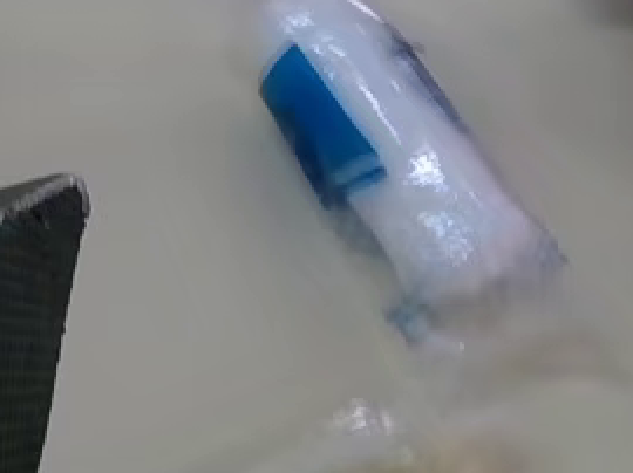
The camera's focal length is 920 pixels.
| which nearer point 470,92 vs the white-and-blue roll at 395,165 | The white-and-blue roll at 395,165 |
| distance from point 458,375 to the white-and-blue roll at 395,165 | 4.7 centimetres |
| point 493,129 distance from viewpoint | 23.1 centimetres |
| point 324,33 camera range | 21.0 centimetres |
